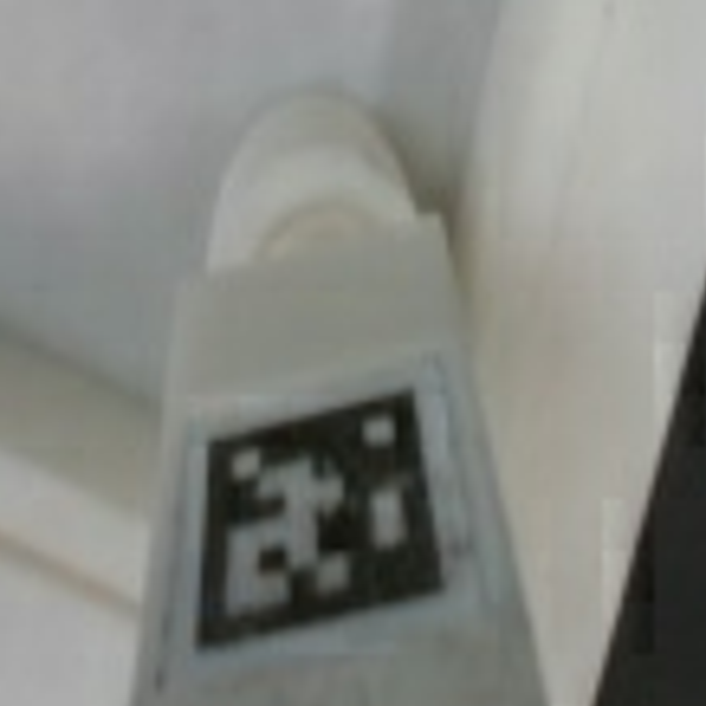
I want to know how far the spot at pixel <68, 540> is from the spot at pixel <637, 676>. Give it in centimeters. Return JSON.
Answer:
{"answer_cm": 9.6}
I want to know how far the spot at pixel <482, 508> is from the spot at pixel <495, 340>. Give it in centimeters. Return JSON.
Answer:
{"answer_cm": 5.0}
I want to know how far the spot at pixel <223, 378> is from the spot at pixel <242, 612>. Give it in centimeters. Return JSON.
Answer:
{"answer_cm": 2.4}
